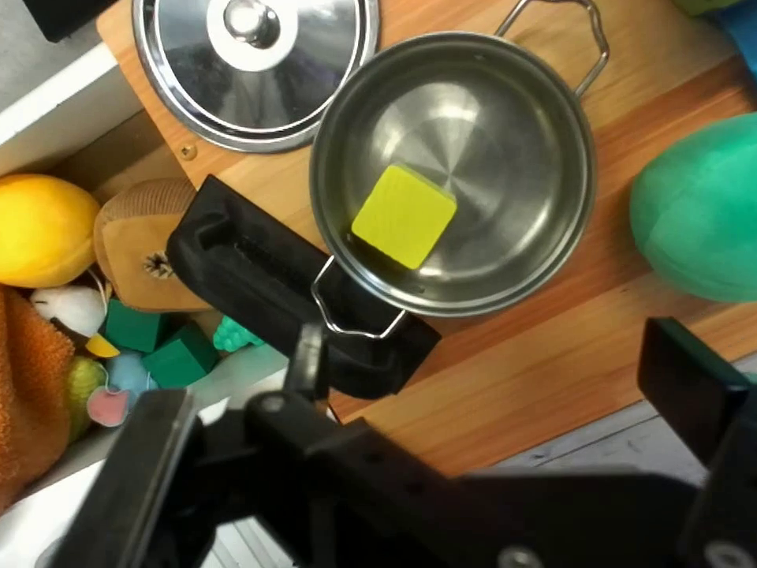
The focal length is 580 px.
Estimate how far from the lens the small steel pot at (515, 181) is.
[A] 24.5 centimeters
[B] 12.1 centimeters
[A] 24.5 centimeters
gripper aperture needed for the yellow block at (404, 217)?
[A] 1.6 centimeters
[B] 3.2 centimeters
[B] 3.2 centimeters
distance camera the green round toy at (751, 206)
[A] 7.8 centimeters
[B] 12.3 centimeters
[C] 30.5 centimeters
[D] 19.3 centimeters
[D] 19.3 centimeters
